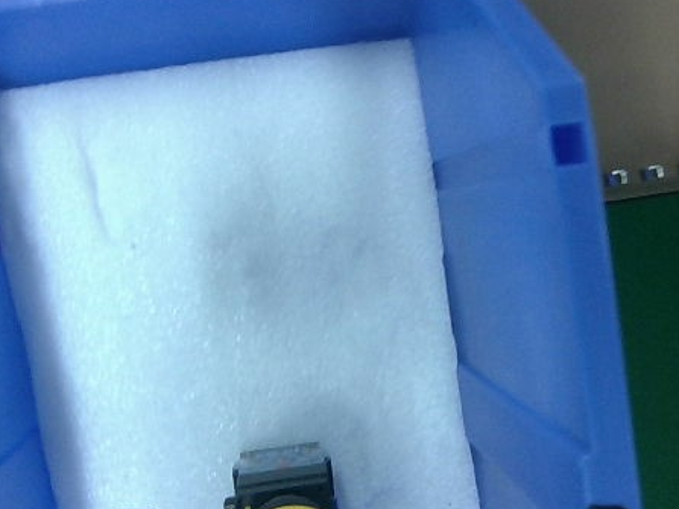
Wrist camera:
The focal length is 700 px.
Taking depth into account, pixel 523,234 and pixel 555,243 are 0.8 inches apart.
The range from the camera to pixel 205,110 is 10.8 inches.
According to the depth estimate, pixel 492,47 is 7.9 inches from the camera.
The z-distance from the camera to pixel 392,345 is 11.1 inches.
